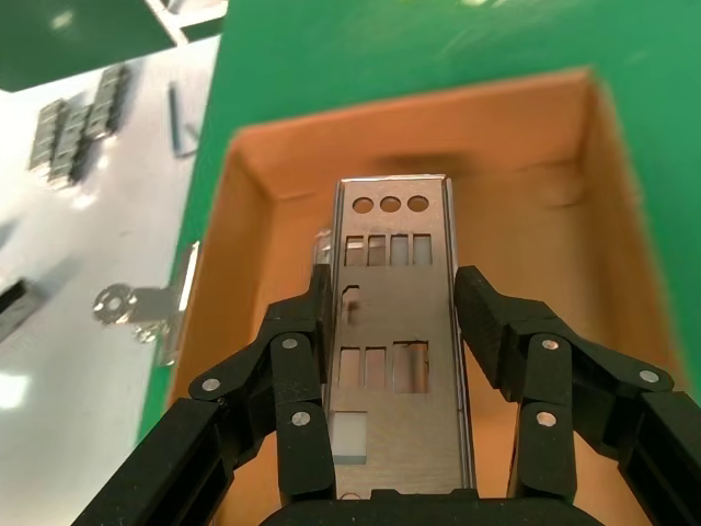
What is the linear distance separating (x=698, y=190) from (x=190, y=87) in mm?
523

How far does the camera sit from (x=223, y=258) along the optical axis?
0.756 ft

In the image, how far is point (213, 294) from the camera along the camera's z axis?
0.221m

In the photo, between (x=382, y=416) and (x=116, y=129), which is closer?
(x=382, y=416)

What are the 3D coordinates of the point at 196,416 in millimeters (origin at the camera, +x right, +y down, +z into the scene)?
(-32, 32, 100)

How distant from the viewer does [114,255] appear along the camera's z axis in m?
0.468

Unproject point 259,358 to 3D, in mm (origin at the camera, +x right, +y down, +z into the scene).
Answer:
(-23, 24, 119)

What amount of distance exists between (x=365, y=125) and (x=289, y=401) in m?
0.165

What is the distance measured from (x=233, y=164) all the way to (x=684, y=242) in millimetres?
214

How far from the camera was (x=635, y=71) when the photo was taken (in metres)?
0.263

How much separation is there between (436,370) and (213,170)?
0.740ft

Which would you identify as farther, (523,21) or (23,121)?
(23,121)

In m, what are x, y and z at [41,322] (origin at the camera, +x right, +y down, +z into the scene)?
(-0.294, 0.057, 0.457)

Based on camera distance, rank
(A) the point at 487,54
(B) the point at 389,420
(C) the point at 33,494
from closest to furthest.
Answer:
1. (B) the point at 389,420
2. (A) the point at 487,54
3. (C) the point at 33,494

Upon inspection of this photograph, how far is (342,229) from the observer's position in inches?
7.35

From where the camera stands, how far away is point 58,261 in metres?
0.491

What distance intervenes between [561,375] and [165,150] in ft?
1.656

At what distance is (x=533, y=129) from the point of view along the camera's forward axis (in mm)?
226

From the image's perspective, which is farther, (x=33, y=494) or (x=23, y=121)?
(x=23, y=121)

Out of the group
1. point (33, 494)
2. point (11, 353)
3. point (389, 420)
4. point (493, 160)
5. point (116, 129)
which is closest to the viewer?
point (389, 420)

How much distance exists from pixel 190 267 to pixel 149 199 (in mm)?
244

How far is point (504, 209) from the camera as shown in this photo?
24.2 centimetres

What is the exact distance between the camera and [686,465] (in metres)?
0.086
